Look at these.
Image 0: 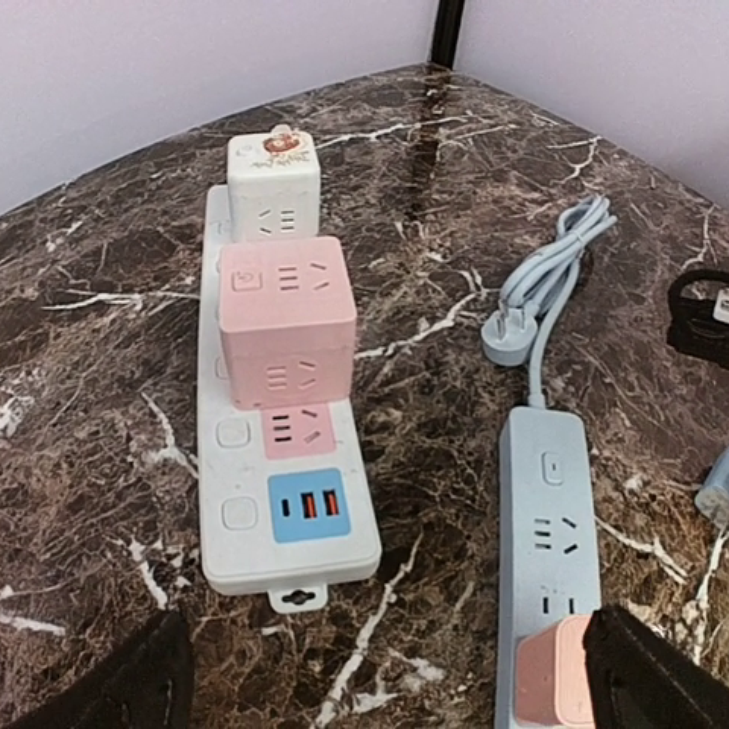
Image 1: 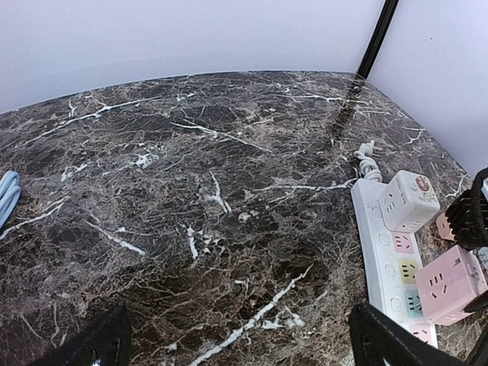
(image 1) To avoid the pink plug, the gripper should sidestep left.
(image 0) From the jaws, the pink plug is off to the right as seen in the photo.
